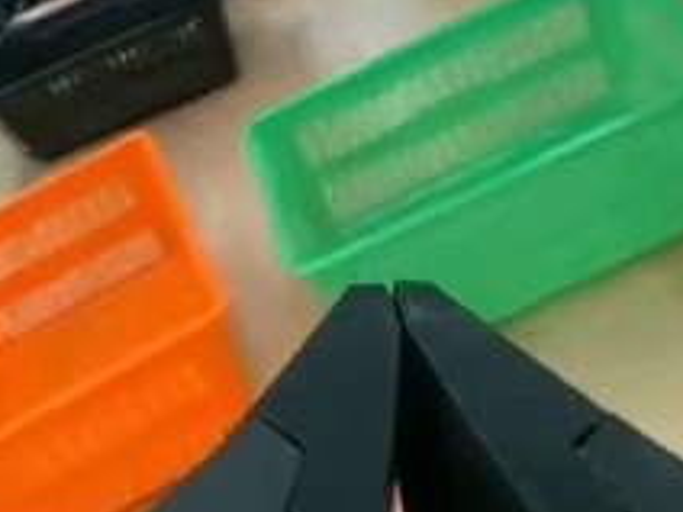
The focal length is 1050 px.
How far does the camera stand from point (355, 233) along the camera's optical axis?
396 millimetres

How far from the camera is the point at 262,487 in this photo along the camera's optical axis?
65mm

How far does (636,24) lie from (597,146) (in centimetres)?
9.7

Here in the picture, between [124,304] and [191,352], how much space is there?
5.08 inches

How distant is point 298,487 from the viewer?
6.5cm

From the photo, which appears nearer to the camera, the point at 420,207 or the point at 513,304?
the point at 513,304

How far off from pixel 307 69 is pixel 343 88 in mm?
154

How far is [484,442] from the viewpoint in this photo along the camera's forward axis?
0.072 meters

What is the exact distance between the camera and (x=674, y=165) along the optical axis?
0.307m

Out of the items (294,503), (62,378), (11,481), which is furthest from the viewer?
(62,378)

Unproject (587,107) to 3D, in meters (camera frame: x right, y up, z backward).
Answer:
(0.094, 0.058, -0.401)

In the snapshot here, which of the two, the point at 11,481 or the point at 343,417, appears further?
the point at 11,481

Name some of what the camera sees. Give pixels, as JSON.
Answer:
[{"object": "green basket", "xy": [513, 156]}]

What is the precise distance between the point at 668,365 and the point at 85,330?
22.6 cm

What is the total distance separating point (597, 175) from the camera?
0.302 metres

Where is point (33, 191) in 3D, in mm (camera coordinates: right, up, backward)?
(-123, 26, -408)

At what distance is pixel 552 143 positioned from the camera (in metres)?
0.398

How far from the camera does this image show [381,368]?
0.084 metres
